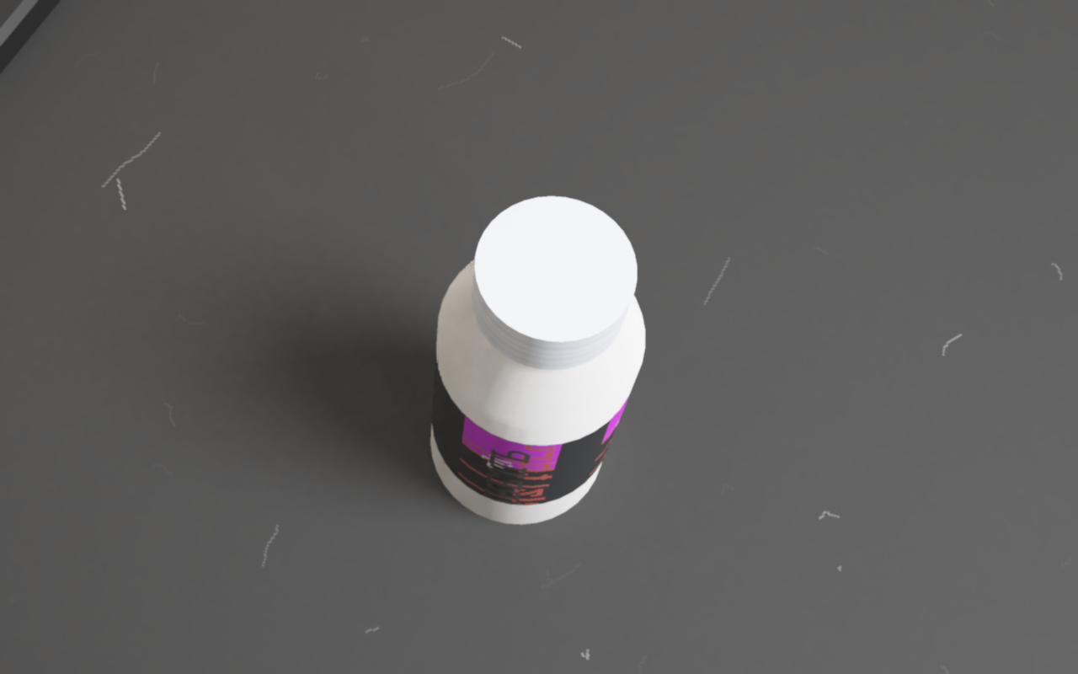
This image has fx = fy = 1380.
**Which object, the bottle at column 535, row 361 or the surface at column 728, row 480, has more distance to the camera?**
The surface at column 728, row 480

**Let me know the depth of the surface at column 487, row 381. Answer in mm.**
266 mm

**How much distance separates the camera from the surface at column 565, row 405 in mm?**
267 mm

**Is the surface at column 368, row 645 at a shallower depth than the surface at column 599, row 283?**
No

